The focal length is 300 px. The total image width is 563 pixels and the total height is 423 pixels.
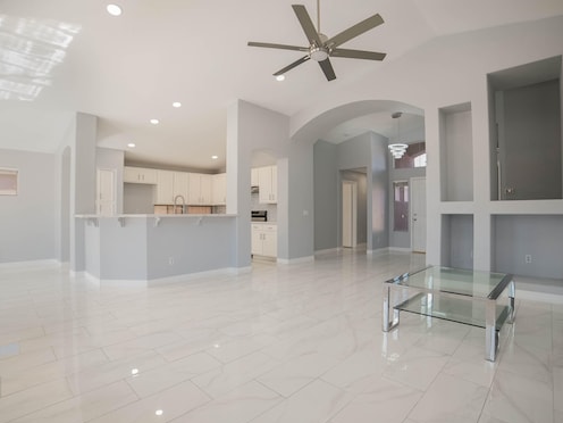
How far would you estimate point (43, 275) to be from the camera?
5540mm

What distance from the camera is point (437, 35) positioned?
14.5 ft

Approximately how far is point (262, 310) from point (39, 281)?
4.15 metres

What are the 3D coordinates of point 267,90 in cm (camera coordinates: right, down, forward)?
(-25, -211, 527)

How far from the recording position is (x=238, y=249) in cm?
553

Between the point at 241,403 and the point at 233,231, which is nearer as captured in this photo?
the point at 241,403

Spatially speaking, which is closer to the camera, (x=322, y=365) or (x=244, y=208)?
(x=322, y=365)

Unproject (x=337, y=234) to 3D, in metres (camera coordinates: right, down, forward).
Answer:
(1.59, 0.66, 8.66)

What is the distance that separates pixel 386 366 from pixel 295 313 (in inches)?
51.4

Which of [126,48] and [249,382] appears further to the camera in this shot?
[126,48]

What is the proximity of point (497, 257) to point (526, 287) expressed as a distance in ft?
2.46

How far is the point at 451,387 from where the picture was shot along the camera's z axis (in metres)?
1.92

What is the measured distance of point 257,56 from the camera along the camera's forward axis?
14.2 feet

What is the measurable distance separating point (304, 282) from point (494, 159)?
3255mm

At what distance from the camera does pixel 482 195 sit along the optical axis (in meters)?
4.08

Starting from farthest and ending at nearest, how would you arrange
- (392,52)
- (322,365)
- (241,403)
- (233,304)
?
(392,52), (233,304), (322,365), (241,403)

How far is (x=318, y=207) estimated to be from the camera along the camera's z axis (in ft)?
26.5

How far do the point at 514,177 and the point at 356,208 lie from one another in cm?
486

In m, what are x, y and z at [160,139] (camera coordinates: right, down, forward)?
(-2.93, -1.75, 7.35)

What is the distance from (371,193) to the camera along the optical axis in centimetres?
824

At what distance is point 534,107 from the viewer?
14.6 feet

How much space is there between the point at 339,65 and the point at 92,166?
4.64 meters

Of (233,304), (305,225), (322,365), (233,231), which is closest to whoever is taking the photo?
(322,365)
